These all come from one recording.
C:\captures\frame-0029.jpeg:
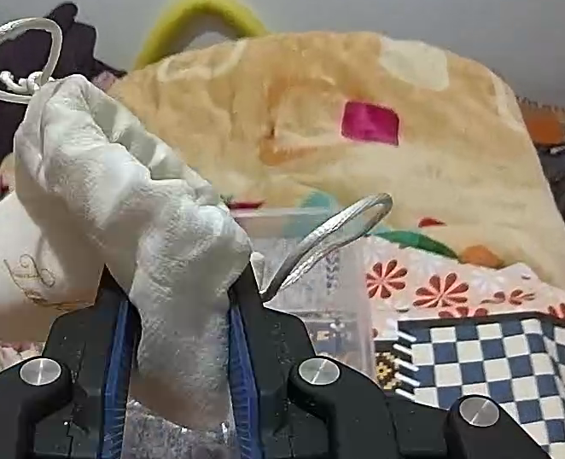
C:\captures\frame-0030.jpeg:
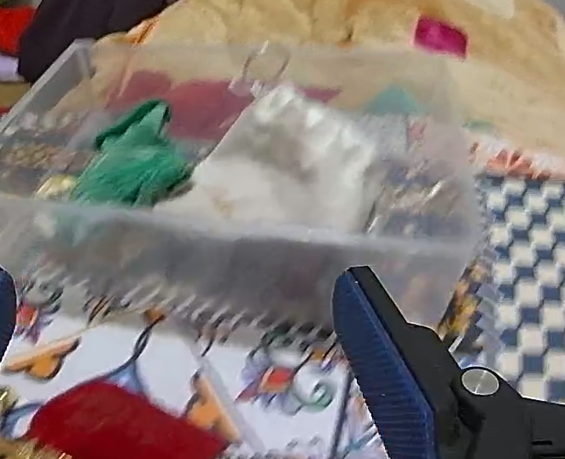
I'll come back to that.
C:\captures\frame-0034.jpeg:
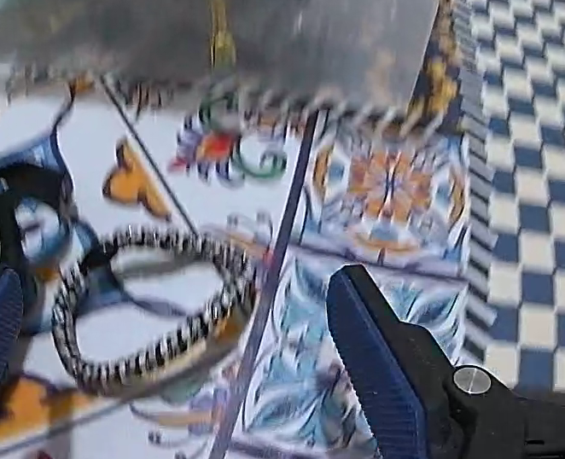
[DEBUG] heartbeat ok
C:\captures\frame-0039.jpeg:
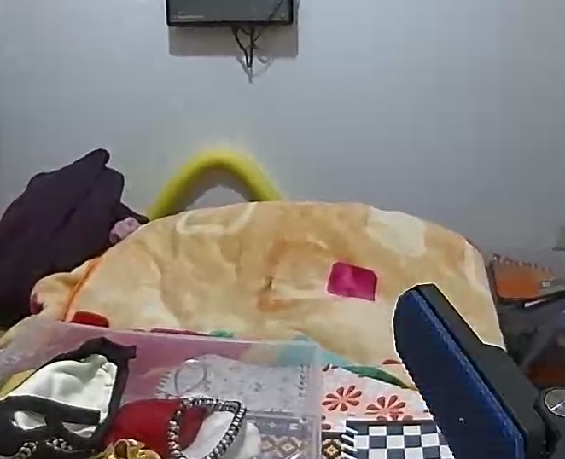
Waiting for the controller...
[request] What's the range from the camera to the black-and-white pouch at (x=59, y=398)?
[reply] 340 millimetres.
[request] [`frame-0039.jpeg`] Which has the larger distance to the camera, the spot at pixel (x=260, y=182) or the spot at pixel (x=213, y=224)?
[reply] The spot at pixel (x=260, y=182).
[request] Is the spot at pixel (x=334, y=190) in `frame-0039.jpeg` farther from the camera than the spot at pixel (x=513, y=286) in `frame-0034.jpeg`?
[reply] Yes.
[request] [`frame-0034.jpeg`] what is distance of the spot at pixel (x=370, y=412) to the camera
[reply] 96 millimetres.
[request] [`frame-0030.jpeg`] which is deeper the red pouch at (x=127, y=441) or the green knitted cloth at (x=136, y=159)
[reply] The green knitted cloth.
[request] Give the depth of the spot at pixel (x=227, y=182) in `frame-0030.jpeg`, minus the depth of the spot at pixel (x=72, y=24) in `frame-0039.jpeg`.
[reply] -1336 millimetres.
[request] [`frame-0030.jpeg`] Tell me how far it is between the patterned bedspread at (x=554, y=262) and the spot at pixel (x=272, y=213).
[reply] 182 millimetres.
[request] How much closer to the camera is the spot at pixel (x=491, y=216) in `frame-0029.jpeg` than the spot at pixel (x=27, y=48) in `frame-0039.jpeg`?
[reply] 1028 millimetres.
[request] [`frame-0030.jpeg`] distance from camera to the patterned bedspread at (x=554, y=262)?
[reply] 291 millimetres.
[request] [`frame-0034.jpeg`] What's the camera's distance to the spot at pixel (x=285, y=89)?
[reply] 216 millimetres.
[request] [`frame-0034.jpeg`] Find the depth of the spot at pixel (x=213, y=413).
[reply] 148 millimetres.
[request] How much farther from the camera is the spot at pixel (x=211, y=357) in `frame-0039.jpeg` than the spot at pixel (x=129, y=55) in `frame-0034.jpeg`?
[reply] 232 millimetres.
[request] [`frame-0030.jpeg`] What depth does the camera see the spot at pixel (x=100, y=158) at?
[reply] 288 millimetres.
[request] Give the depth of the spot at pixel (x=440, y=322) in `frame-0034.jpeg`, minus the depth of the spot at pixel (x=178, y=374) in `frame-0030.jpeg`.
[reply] -79 millimetres.
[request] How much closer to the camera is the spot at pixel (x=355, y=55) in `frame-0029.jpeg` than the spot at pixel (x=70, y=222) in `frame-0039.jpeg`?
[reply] 230 millimetres.
